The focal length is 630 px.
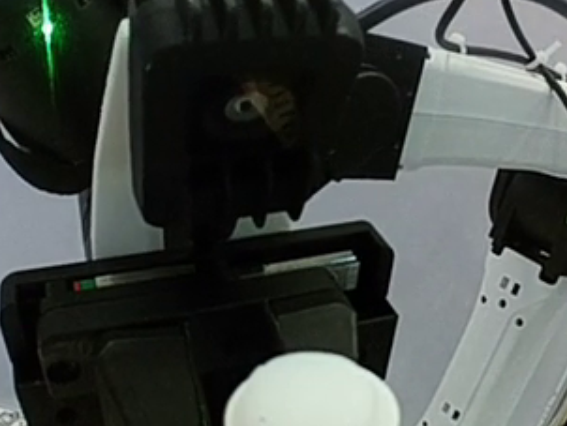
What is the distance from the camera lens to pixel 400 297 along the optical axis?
0.67m

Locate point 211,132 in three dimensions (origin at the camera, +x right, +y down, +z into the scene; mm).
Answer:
(-12, -13, 104)

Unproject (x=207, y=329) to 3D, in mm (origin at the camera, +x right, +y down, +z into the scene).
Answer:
(-17, 26, 141)

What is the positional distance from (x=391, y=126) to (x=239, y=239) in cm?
10.8

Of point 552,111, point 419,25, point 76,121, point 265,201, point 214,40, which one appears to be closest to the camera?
point 214,40

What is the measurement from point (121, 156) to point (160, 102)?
45mm

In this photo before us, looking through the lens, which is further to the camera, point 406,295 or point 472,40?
point 406,295

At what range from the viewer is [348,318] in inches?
5.64

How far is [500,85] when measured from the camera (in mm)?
291

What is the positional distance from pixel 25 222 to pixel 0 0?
49.1 centimetres

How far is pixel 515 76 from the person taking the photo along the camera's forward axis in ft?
0.99

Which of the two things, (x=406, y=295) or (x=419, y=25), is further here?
(x=406, y=295)

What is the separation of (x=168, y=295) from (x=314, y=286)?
0.04 m

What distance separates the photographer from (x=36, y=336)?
14.4 cm

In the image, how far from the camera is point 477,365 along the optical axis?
1.403 feet

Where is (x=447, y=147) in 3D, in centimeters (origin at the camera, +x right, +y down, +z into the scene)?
(7.5, -3.0, 28.2)

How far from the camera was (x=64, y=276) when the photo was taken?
0.479 ft

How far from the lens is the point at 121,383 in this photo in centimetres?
12.4

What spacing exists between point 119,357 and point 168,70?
0.216 ft

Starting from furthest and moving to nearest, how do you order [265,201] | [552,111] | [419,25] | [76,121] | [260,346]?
[419,25]
[552,111]
[76,121]
[260,346]
[265,201]

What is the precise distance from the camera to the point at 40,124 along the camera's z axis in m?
0.18

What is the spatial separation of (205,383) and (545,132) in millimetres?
252
